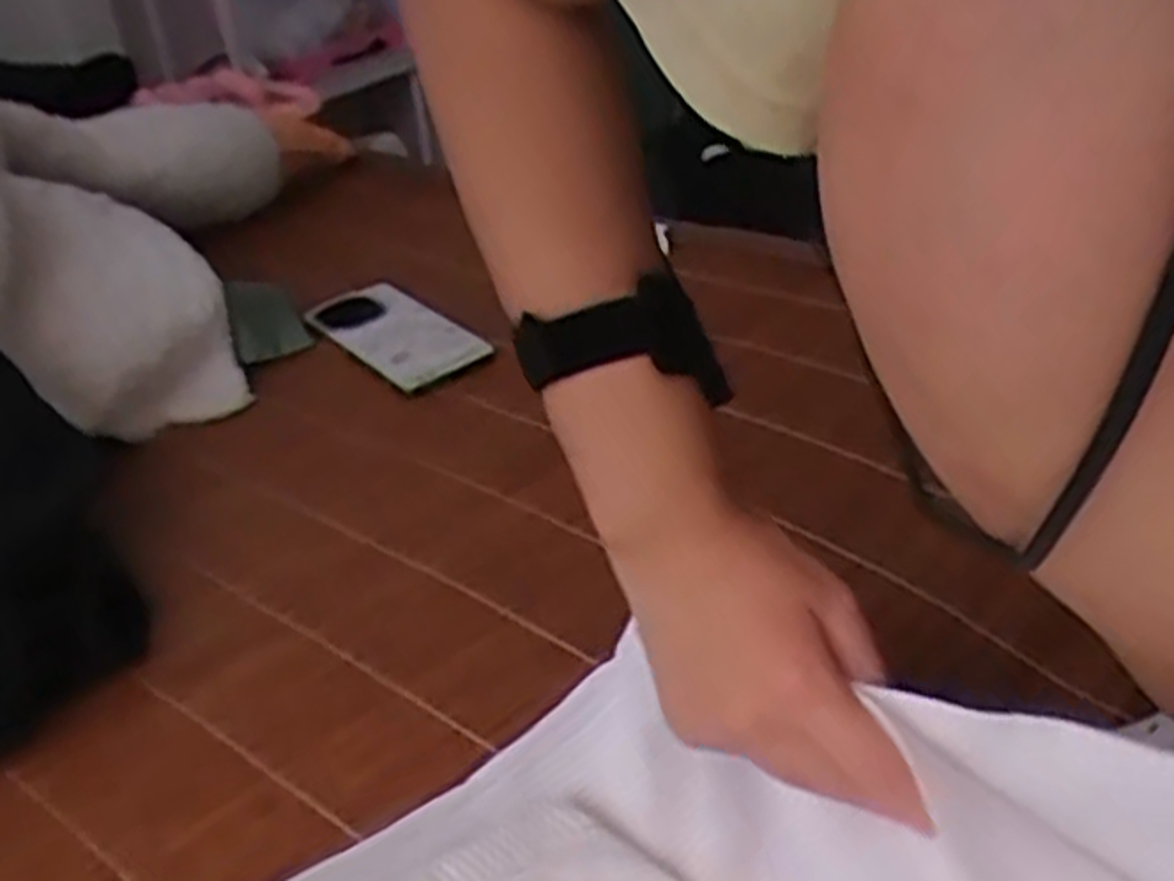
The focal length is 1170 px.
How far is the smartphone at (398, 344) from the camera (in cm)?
85.2
